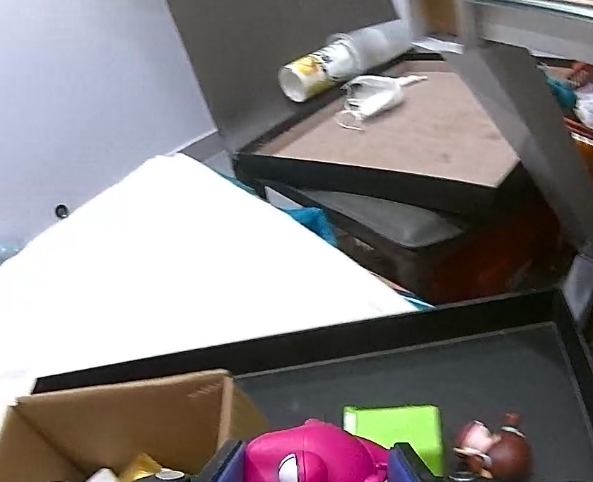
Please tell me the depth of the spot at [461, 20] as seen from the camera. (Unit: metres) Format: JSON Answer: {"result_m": 0.254}
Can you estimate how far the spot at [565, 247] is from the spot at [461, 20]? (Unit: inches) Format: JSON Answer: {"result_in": 21.7}
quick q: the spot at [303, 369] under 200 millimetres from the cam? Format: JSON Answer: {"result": false}
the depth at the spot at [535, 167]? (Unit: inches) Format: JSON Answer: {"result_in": 15.7}
